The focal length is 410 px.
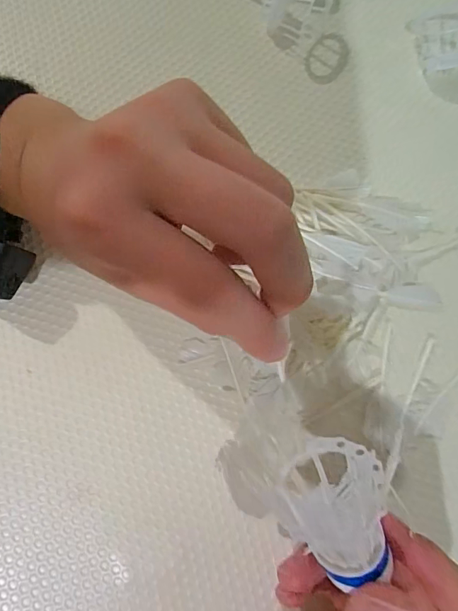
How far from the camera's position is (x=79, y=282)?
239 millimetres

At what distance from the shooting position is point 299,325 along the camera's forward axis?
249 millimetres

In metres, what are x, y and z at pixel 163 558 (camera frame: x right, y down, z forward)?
(-0.038, 0.132, 0.234)

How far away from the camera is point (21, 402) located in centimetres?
22.7

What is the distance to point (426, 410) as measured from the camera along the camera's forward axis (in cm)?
27.1

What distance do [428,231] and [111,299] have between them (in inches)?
8.12

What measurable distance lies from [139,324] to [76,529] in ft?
0.373

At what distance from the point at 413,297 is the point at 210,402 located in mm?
139

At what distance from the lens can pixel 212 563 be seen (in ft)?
0.785

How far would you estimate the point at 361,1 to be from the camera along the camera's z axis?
0.971 feet

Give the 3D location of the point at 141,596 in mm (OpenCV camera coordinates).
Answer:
(-49, 148, 229)

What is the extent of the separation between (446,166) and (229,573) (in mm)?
281

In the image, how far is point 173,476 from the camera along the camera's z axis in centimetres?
24.1

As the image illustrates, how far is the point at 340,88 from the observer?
28.4 centimetres

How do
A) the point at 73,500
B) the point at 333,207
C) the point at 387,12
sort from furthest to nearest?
the point at 387,12, the point at 333,207, the point at 73,500

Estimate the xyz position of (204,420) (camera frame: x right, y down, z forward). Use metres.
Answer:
(-0.017, 0.064, 0.247)

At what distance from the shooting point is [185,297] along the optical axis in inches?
5.06

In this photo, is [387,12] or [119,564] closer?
[119,564]

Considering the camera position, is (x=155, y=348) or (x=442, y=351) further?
(x=442, y=351)

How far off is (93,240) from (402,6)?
1.041 feet

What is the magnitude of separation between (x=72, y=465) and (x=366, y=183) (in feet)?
0.816

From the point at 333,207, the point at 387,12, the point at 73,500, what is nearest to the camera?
the point at 73,500
